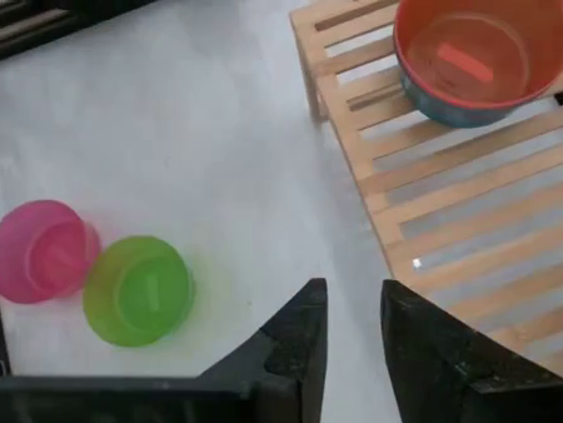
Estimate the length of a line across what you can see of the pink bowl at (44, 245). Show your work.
Real span ≈ 12.2 cm
Edge pixels: (15, 302), (65, 206)
Apparent span = sqrt((65 - 15)^2 + (302 - 206)^2) = 108 px
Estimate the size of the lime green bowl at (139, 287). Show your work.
Real span ≈ 12.3 cm
Edge pixels: (89, 322), (182, 260)
Apparent span = sqrt((182 - 89)^2 + (322 - 260)^2) = 112 px
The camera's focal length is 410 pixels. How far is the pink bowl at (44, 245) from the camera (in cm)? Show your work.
Depth = focal length * real span / apparent span = 410 * 12.2 / 108 = 46.3 cm
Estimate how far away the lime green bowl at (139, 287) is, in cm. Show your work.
Depth = focal length * real span / apparent span = 410 * 12.3 / 112 = 45.0 cm
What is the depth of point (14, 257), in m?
0.479
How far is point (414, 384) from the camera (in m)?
0.082
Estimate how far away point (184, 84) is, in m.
0.540
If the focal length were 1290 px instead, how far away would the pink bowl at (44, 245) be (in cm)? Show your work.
Depth = focal length * real span / apparent span = 1290 * 12.2 / 108 = 145.7 cm
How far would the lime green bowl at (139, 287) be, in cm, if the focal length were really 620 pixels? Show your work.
Depth = focal length * real span / apparent span = 620 * 12.3 / 112 = 68.1 cm
